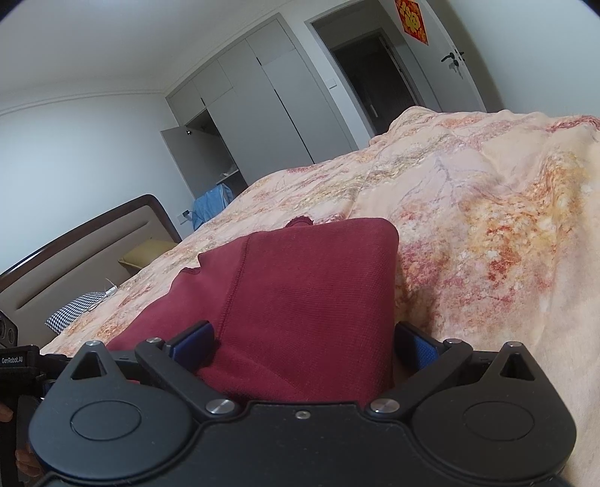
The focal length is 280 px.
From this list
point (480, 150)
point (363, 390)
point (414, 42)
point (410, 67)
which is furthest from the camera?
point (410, 67)

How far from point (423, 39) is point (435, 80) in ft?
1.505

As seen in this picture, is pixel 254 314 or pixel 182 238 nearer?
pixel 254 314

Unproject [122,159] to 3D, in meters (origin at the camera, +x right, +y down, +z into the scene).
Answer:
(-1.782, -0.956, 2.235)

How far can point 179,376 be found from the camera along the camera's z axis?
68 millimetres

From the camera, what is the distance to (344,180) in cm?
60.6

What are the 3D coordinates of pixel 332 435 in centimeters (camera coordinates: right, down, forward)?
(0.6, 3.6, 4.7)

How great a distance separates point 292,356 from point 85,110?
3164 mm

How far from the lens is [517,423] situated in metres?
0.039

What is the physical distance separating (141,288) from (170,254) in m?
0.490

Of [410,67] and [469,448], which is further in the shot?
[410,67]

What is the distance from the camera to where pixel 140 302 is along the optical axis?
558 millimetres

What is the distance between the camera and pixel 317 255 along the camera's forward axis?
0.152m

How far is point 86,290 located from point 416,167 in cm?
196.3

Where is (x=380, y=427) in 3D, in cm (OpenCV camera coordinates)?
(1.6, 3.5, 4.9)

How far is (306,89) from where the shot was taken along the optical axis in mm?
2578

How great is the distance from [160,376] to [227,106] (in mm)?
3407

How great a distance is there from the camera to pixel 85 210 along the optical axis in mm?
1780

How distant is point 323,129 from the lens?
273.7 centimetres

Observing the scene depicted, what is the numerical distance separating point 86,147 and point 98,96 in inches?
28.28

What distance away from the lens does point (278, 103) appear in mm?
2704

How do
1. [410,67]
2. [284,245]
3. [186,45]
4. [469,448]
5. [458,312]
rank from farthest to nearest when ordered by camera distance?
[410,67] → [186,45] → [284,245] → [458,312] → [469,448]

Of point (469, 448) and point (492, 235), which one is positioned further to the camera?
point (492, 235)
